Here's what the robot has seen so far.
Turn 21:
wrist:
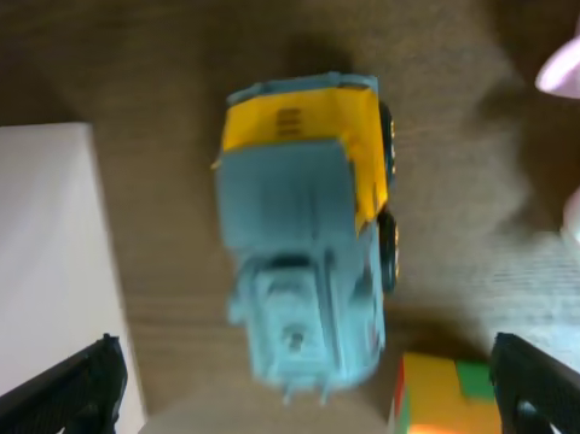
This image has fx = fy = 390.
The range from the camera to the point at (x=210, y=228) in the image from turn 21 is 20 cm.
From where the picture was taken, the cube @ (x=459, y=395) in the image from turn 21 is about 16 cm away.
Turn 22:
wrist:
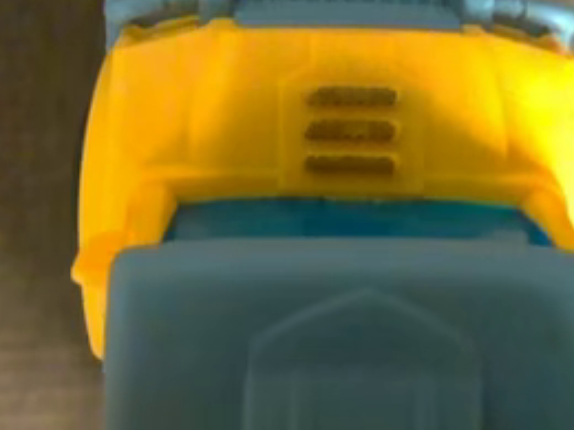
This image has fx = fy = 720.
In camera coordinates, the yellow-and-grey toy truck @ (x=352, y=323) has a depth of 6 cm.
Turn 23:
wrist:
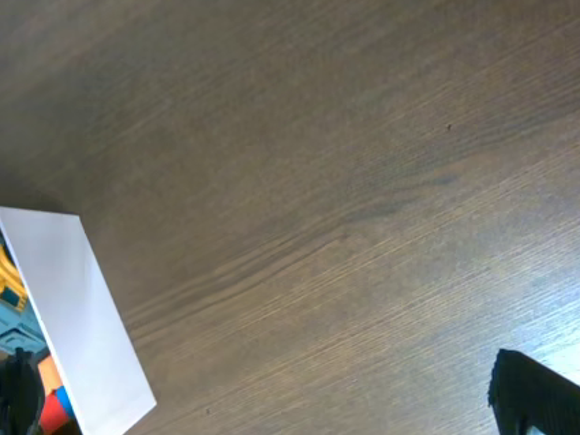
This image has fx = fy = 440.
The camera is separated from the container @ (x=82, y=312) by 33 cm.
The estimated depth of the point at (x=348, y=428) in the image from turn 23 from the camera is 36 cm.
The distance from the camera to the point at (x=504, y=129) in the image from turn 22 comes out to 8 cm.
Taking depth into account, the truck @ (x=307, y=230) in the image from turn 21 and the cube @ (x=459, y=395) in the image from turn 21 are 11 cm apart.
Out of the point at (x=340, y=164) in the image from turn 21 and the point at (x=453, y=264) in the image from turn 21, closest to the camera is the point at (x=340, y=164) in the image from turn 21.
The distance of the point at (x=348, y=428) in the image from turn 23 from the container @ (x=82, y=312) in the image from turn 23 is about 23 cm.
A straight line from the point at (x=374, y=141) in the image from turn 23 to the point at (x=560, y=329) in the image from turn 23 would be 20 cm long.
